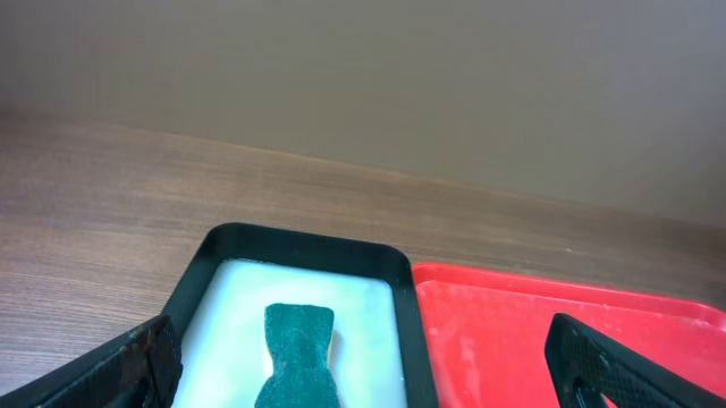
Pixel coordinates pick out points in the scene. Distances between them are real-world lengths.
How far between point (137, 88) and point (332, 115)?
0.30 meters

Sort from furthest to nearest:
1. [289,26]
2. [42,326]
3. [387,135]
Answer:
[387,135] > [289,26] > [42,326]

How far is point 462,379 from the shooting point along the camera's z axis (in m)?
0.29

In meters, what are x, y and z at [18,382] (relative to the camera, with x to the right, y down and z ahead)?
(-0.215, 0.111, 0.228)

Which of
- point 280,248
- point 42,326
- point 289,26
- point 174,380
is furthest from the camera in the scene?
point 289,26

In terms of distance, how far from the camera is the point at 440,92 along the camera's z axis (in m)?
0.56

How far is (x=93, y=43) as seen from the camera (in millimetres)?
518

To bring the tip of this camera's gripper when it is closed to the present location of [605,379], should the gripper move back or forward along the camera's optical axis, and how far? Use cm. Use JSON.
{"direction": "back", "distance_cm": 2.2}

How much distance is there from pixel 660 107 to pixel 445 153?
1.143 feet

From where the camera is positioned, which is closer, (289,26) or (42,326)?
(42,326)

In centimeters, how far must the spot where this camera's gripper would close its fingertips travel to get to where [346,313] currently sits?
23.9

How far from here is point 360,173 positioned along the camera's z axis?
59.2cm

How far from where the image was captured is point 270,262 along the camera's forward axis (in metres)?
0.36

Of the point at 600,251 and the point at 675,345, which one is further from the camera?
the point at 600,251

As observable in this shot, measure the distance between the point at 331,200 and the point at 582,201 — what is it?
1.569ft

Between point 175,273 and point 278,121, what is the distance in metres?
0.32

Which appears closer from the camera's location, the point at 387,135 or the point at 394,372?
the point at 394,372

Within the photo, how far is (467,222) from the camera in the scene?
20.59 inches

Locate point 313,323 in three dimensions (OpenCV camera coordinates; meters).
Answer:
(-0.037, 0.088, 0.275)

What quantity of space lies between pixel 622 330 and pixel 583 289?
52 mm

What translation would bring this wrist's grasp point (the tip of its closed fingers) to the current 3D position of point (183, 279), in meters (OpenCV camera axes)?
(-0.134, 0.022, 0.179)

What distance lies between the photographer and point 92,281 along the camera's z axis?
12.10 inches

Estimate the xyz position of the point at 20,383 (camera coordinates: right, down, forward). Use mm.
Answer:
(-214, 112, 228)

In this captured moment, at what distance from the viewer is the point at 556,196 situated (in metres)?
0.67

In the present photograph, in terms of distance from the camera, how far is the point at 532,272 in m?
0.45

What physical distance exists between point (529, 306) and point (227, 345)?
297 mm

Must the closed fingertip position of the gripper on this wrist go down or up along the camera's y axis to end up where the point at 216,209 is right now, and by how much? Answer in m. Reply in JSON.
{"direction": "up", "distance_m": 0.029}
